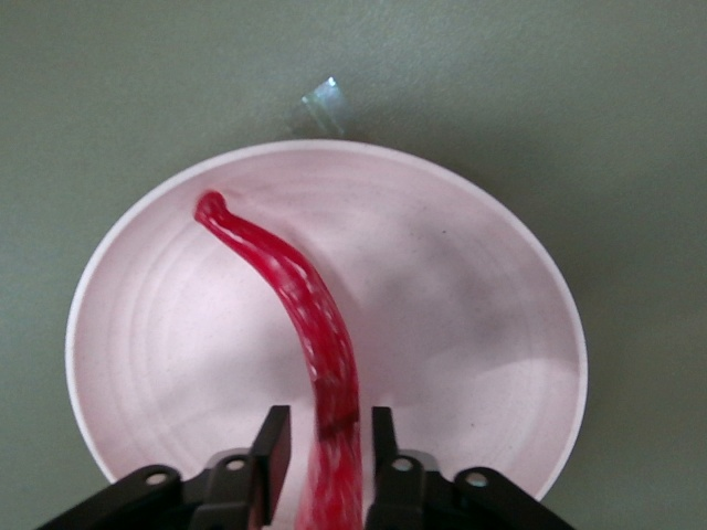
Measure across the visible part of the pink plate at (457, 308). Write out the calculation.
Real size ≈ 18.1 cm
Edge pixels: (67, 361), (572, 300)
Apparent size = √((572 − 67)² + (361 − 300)²) = 509 px
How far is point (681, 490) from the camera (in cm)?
20.4
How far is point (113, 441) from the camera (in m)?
0.17
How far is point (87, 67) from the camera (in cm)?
15.2
